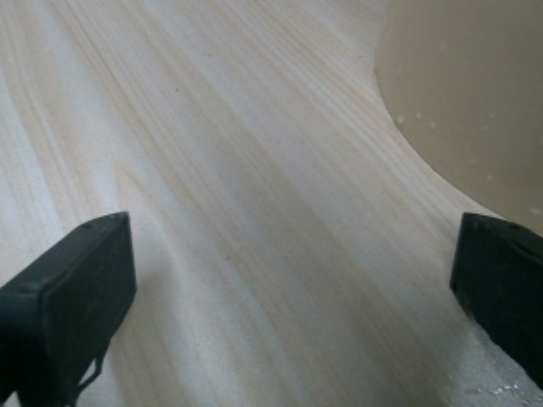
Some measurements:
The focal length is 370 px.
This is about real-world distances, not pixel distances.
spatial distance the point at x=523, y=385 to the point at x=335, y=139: 8.3 cm
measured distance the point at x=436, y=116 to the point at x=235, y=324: 8.0 cm
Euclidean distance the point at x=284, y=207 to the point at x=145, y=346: 5.3 cm
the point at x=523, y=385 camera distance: 9.0 cm
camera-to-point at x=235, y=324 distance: 9.4 cm
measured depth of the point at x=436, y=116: 10.6 cm
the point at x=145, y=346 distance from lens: 9.1 cm
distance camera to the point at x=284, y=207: 11.1 cm
